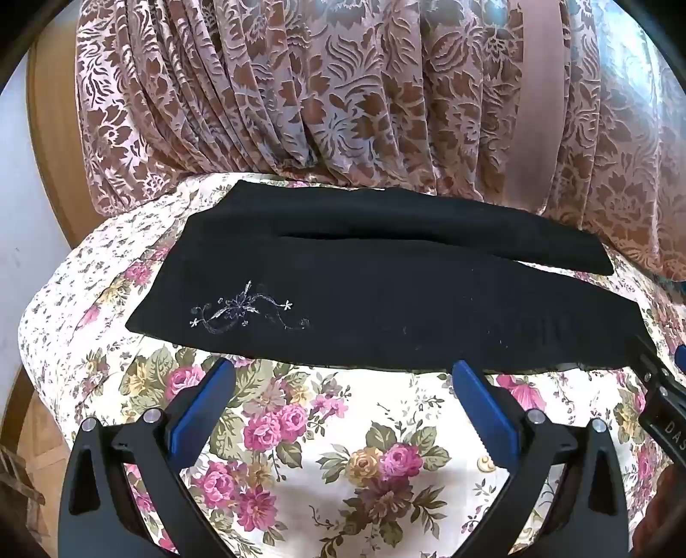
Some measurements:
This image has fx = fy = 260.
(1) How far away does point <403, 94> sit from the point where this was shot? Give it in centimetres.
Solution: 37.4 cm.
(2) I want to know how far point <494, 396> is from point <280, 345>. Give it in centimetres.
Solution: That's roughly 21.9 cm.
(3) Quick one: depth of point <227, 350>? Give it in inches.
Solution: Its depth is about 10.1 in.
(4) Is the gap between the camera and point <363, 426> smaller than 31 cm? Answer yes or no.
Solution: yes
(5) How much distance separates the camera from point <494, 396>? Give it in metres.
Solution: The depth is 0.079 m.
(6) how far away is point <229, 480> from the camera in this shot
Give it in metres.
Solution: It's 0.161 m away.
